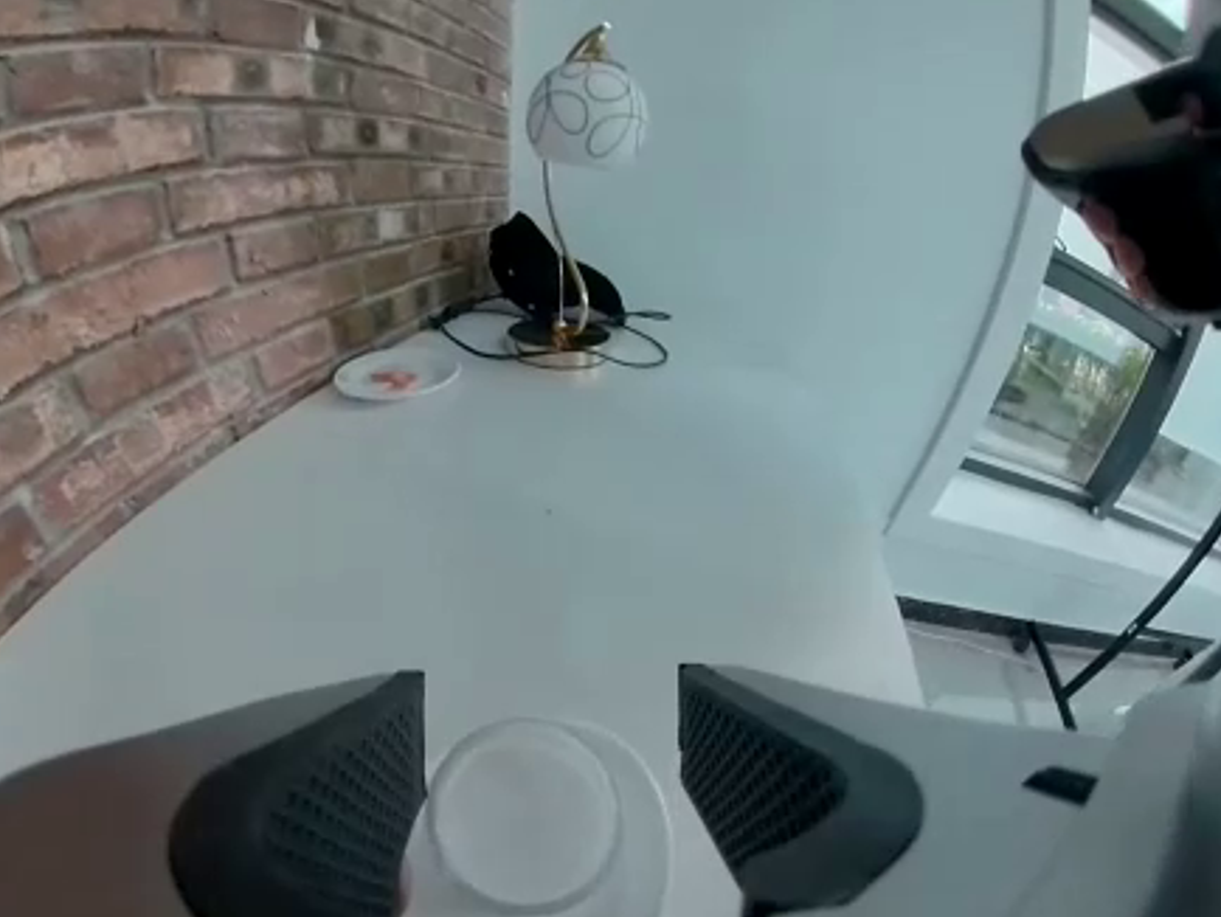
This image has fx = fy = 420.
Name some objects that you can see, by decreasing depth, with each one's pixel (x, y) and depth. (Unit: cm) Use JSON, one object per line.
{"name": "white plate", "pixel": [409, 372], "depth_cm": 49.6}
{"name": "table lamp", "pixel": [586, 111], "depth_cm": 34.2}

